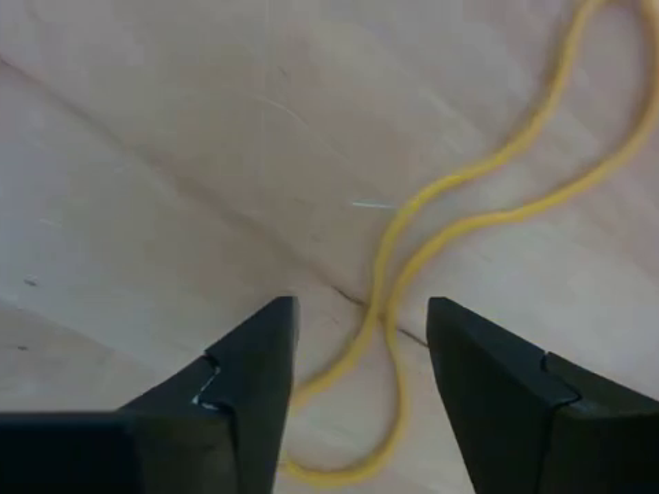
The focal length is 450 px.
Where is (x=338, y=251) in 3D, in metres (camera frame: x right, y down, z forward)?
(0.002, 0.001, 0.109)

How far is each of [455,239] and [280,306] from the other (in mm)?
47

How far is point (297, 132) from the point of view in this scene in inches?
3.85

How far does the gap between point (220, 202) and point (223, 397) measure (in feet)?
0.17

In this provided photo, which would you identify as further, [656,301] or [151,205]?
[656,301]

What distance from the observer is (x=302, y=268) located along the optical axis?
0.11m

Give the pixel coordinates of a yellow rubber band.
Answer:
(508, 151)

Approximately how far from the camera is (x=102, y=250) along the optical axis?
9.9 cm

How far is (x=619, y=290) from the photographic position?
0.13m

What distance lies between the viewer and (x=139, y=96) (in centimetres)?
9.0

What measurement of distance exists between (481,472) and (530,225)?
0.208 feet

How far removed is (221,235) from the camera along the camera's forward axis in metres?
0.10

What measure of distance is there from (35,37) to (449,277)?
104mm

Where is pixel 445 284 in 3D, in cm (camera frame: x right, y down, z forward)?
(3.0, 1.0, 11.7)

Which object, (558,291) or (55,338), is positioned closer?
(55,338)

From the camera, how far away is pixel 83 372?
107mm

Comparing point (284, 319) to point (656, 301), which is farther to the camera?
point (656, 301)

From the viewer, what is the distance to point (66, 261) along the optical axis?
3.85 inches
